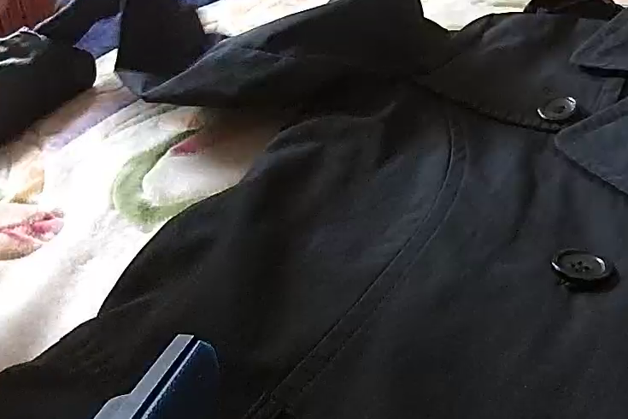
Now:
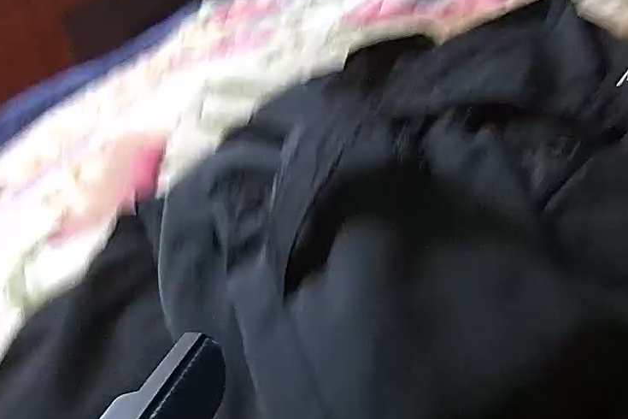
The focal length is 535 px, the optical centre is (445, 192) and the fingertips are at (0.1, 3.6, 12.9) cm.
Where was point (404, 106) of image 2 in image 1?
[602, 62]
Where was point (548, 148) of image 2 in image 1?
out of view
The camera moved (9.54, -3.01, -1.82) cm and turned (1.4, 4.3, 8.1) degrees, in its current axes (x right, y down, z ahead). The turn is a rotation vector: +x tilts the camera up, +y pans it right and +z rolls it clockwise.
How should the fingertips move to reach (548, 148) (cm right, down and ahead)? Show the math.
Match in image 1: out of view, so can't triangulate
Estimated depth ≈ 31.1 cm
Right of the camera = (x - centre x) · depth / focal length = (548 - 445) · 31.1 / 535 = 6.0 cm
Down from the camera = (y - centre y) · depth / focal length = (148 - 192) · 31.1 / 535 = -2.6 cm
From the fingertips = (right, down, depth) - fingertips = (6.0, -2.6, 31.1) - (0.1, 3.6, 12.9) = (5.9, -6.2, 18.2) cm
Is that point where the fingertips would close? no
